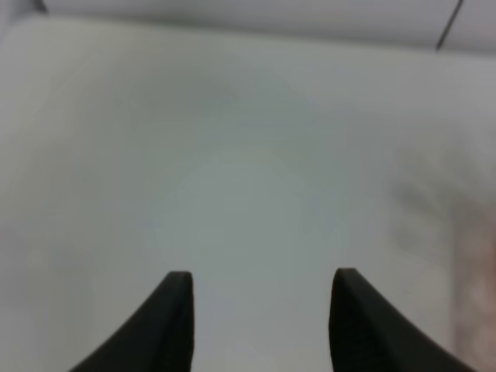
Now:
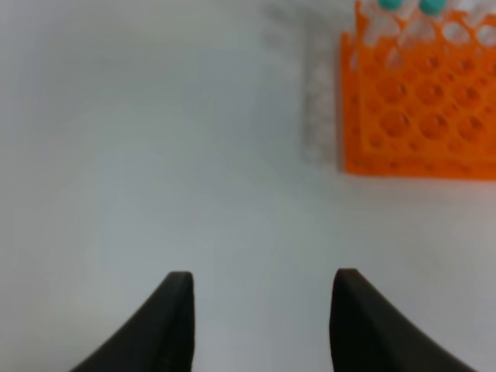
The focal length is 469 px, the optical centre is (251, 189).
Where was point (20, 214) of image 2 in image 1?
out of view
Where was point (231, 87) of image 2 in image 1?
hidden
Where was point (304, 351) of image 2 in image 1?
out of view
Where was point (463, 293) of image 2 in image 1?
out of view
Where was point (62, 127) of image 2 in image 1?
out of view
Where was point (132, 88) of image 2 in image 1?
[226, 334]
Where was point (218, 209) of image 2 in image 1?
out of view
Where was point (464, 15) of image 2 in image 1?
out of view
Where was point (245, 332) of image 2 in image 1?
out of view
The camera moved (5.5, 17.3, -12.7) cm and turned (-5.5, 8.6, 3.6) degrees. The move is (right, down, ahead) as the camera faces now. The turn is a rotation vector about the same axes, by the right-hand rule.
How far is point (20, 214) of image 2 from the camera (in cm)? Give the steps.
Same point in image 1: out of view, so can't triangulate
Depth ~ 40.4 cm
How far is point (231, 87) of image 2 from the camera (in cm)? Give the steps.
Same point in image 1: hidden, so can't triangulate
Depth ~ 48.1 cm
